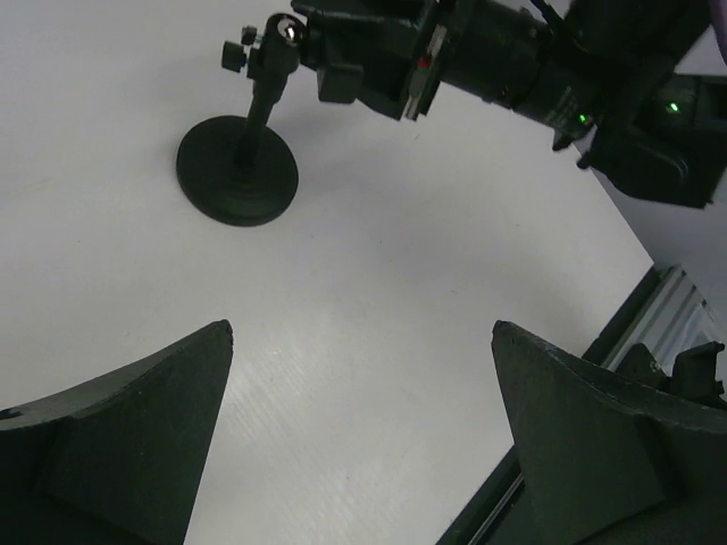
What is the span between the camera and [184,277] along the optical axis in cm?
37.7

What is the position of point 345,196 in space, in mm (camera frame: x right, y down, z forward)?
(-21, -88, 476)

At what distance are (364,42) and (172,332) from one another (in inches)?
10.23

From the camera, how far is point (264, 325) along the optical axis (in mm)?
395

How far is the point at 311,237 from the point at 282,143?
0.10 m

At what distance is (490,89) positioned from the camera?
293 mm

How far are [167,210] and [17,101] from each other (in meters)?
0.14

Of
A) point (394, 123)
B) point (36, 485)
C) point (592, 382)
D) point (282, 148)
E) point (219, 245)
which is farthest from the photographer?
point (394, 123)

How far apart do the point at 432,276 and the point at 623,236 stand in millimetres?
379

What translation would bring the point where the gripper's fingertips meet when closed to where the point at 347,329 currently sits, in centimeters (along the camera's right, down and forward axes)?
(-1.6, 3.1, 27.9)

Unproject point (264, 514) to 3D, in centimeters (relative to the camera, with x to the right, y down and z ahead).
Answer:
(-8.0, 18.5, 34.9)

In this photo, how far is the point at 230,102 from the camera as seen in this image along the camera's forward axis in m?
0.45

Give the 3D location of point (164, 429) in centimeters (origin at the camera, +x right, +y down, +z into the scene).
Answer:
(-4.6, 3.4, 10.0)

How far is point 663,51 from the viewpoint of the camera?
249 mm

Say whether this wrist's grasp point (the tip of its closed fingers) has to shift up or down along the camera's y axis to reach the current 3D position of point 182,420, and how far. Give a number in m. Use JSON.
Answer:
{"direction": "down", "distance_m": 0.018}

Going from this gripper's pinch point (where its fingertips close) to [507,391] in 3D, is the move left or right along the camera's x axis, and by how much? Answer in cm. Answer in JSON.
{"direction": "right", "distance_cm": 4.4}

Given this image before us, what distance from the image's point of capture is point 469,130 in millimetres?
598

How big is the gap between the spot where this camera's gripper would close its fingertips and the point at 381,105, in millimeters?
216

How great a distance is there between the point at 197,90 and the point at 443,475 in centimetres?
44.6

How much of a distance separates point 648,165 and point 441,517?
34.1 centimetres

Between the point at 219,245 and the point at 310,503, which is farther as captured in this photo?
the point at 219,245

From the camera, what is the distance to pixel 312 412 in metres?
0.39

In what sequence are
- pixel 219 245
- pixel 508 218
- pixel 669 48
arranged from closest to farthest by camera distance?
pixel 669 48 → pixel 219 245 → pixel 508 218

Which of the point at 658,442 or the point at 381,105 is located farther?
the point at 381,105

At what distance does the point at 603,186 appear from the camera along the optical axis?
28.96 inches

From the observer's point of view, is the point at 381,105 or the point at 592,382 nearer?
the point at 592,382

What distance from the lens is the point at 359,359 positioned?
0.42m
